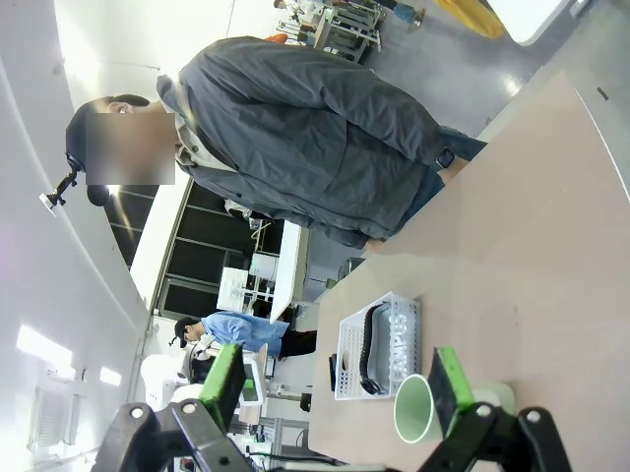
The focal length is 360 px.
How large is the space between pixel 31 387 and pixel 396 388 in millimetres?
2781

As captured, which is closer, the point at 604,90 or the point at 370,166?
the point at 370,166

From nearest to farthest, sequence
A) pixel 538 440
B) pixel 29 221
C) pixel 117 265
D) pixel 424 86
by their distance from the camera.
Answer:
pixel 538 440 < pixel 29 221 < pixel 424 86 < pixel 117 265

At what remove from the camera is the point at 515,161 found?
516 millimetres

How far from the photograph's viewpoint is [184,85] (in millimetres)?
723

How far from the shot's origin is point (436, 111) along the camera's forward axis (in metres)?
2.356

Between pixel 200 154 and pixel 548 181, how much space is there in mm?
728

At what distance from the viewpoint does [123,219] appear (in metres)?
5.382

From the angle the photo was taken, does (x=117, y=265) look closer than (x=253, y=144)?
No

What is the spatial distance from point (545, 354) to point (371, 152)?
550 millimetres

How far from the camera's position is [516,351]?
43.5cm

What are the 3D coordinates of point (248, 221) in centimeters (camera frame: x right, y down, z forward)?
(-119.6, -38.0, 630.2)

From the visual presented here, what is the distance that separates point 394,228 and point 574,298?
0.560 m

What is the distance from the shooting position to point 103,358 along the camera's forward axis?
363.2 centimetres

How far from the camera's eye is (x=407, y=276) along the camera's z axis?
800mm

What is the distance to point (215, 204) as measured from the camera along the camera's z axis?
20.100 ft

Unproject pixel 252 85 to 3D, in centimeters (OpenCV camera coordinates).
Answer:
(-12.9, -32.4, 67.5)

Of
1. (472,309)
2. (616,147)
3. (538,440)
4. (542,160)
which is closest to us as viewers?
(538,440)

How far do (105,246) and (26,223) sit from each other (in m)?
1.667

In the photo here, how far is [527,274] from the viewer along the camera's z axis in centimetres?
45.2

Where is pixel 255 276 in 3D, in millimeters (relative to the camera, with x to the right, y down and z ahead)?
(-887, 501, 5211)

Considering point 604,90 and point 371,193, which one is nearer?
point 371,193

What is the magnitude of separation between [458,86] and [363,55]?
9.045ft
